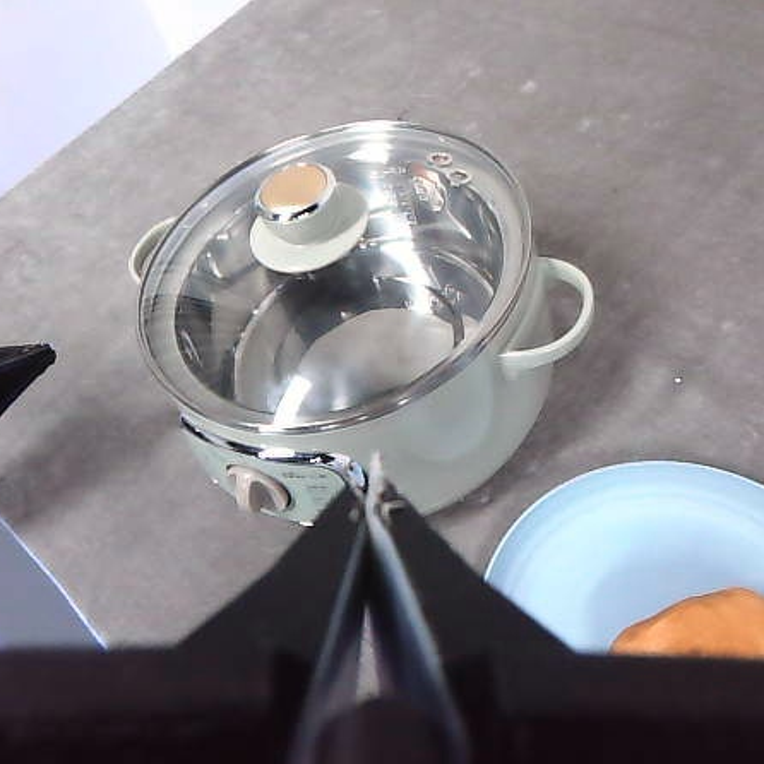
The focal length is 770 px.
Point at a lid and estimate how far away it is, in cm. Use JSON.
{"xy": [271, 297], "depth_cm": 52.2}
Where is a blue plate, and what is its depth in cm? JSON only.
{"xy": [627, 540], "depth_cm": 44.3}
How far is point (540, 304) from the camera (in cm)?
42.3
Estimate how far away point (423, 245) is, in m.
0.524
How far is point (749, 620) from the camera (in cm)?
35.9
